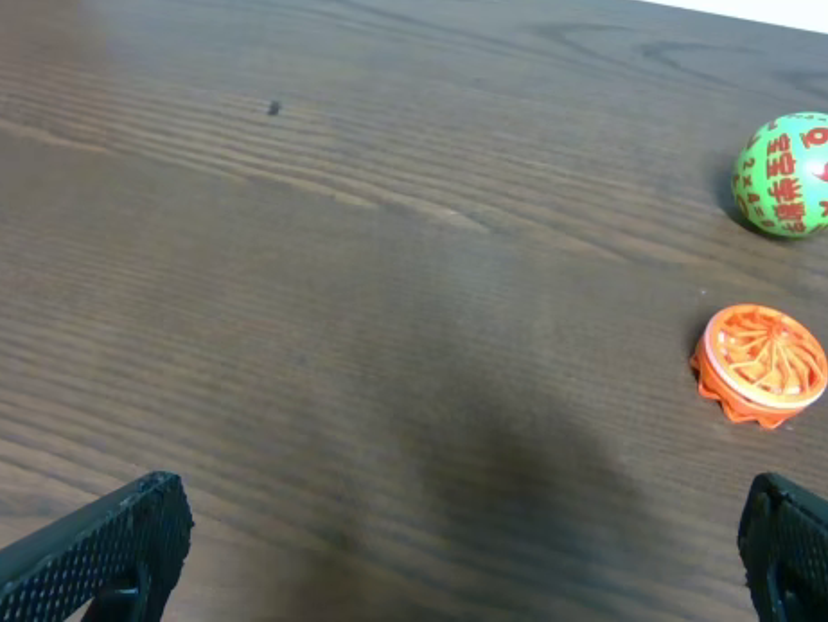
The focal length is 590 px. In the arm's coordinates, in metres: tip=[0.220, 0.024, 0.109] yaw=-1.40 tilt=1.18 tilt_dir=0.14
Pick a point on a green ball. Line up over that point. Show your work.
Green ball: at (800, 178)
Spot straight below the gripper: below the picture
Error right in the picture ≈ 0.178 m
Error up in the picture ≈ 0.200 m
Picture right, in the arm's axes = (cos(yaw), sin(yaw)) = (cos(-1.40), sin(-1.40)) = (0.170, -0.985)
Picture up, in the arm's axes = (-sin(yaw), cos(yaw)) = (0.985, 0.170)
Move = error right × picture right + error up × picture up = 0.178 × (0.170, -0.985) + 0.200 × (0.985, 0.170) = (0.227, -0.141) m
Goal = tip + move = (0.220, 0.024) + (0.227, -0.141) = (0.447, -0.117) m
Length of the move = √(0.227² + (-0.141)²) = 0.267 m
Lined up to begin with (within 0.02 m)? 0.267 ≥ 0.02, so no
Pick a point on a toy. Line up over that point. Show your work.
Toy: at (760, 362)
Spot straight below the gripper: below the picture
Error right in the picture ≈ 0.137 m
Error up in the picture ≈ 0.104 m
Picture right, in the arm's axes = (cos(yaw), sin(yaw)) = (cos(-1.40), sin(-1.40)) = (0.170, -0.985)
Picture up, in the arm's axes = (-sin(yaw), cos(yaw)) = (0.985, 0.170)
Move = error right × picture right + error up × picture up = 0.137 × (0.170, -0.985) + 0.104 × (0.985, 0.170) = (0.126, -0.117) m
Goal = tip + move = (0.220, 0.024) + (0.126, -0.117) = (0.346, -0.093) m
Length of the move = √(0.126² + (-0.117)²) = 0.172 m
Lined up to begin with (within 0.02 m)? 0.172 ≥ 0.02, so no
